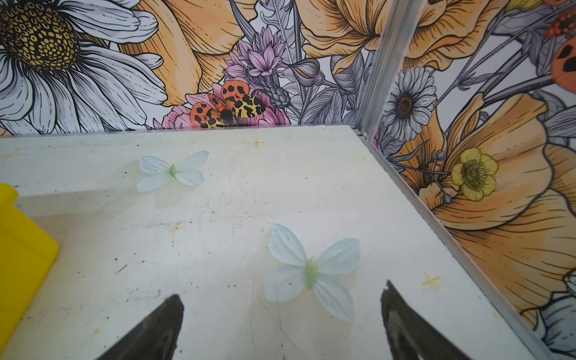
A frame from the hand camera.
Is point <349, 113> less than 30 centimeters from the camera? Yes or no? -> no
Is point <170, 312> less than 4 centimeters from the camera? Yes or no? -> no
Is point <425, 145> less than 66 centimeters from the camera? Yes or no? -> yes
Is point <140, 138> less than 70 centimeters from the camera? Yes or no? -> yes
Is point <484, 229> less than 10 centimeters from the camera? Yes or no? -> no
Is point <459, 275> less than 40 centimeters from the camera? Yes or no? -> yes
